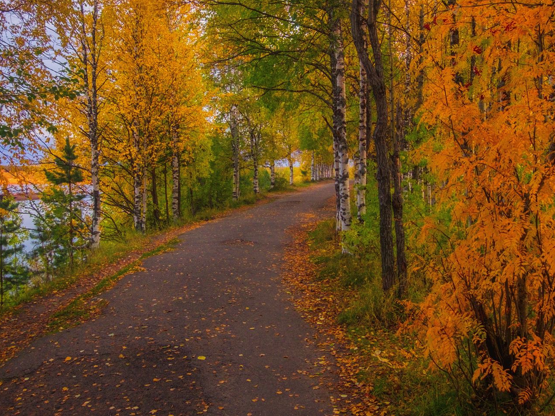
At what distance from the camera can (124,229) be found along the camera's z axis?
59.7ft

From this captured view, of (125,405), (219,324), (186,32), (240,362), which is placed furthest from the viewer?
(186,32)

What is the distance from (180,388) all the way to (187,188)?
57.3ft

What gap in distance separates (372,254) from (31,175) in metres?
7.06

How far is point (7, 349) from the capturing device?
21.2 feet

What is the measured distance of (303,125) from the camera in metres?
19.5

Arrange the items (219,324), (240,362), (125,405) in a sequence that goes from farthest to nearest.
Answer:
(219,324) > (240,362) > (125,405)

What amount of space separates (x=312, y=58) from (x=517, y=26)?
260 inches

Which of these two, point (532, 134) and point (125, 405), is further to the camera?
point (125, 405)

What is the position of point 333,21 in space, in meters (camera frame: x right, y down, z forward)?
(1.25, -4.13, 8.38)

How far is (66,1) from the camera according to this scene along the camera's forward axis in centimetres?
846

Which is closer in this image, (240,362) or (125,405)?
(125,405)

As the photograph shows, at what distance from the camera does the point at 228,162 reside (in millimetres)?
22741

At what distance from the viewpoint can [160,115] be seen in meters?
15.1

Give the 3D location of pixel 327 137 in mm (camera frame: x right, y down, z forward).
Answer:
(2700, -3867, 20872)

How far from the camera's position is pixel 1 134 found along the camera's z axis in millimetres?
5941

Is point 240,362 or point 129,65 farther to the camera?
point 129,65

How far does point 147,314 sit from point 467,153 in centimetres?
608

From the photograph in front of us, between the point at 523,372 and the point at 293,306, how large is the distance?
4.64 m

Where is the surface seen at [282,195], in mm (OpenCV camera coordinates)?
(396, -983, 28795)

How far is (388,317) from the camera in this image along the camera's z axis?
6.25m

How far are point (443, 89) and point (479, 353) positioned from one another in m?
2.48

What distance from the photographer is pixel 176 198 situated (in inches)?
691
